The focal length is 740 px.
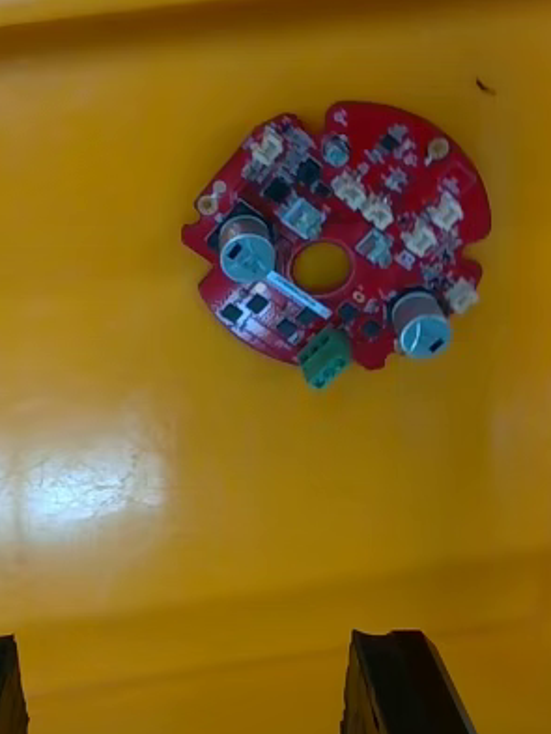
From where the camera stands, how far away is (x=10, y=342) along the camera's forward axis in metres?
0.237

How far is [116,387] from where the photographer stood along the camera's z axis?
0.831ft

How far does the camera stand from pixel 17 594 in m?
0.292

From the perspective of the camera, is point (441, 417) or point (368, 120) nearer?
point (368, 120)

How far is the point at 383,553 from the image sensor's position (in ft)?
1.030

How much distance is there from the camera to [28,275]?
22.7cm

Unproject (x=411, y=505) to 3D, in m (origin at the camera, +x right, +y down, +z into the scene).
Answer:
(0.053, 0.054, 0.304)

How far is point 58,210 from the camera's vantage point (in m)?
0.218

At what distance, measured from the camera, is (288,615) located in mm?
322

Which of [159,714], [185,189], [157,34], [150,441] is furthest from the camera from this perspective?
[159,714]

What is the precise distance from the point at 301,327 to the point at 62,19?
0.133 meters

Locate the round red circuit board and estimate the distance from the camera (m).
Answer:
(333,247), 0.236 m

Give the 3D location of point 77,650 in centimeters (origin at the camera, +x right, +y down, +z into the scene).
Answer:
(-8.4, 12.0, 31.2)

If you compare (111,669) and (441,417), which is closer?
(441,417)

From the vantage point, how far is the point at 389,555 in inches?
12.41

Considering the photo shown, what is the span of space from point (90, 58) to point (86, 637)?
0.759ft

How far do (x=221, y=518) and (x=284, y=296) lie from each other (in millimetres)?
99

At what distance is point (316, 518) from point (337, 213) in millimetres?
130
